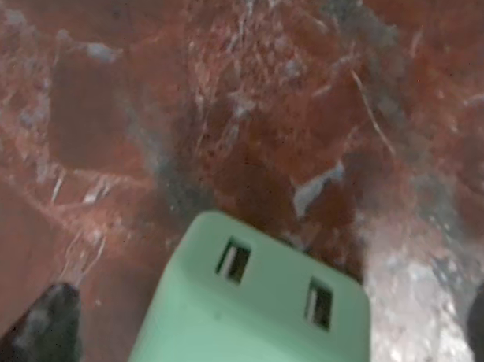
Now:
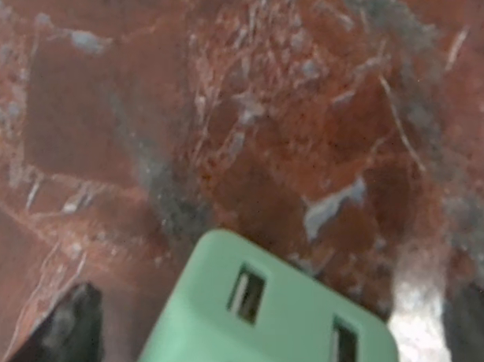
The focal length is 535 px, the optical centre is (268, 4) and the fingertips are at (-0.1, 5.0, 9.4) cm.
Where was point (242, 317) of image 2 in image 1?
[229, 279]
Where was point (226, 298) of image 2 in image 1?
[215, 264]
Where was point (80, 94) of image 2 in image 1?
[96, 98]
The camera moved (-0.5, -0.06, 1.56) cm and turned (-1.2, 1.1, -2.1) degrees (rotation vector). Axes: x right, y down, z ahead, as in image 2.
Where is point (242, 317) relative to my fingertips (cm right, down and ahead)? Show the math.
Match in image 1: (229, 279)
Lens distortion: small
With the camera's turn undone = (229, 279) rotated by (1.2, -1.1, 2.1) degrees = (209, 264)
Parallax in y = 264 - 317 = -53 px
Pixels from centre = 264 - 4 = 260 px
Depth = (focal length * move down - pixels from centre * move ahead) / parallax = (535 * (-0.06) - 260 * 1.56) / (-53) = (-32.1 - 405.6) / (-53) = -437.7 / (-53) = 8.3 cm
Right of the camera ~ -0.4 cm
Down from the camera ~ 4.5 cm
From the fingertips = (right, down, depth) - fingertips = (-0.4, 4.5, 8.3) - (-0.1, 5.0, 9.4) = (-0.3, -0.5, -1.1) cm
Between the fingers? yes
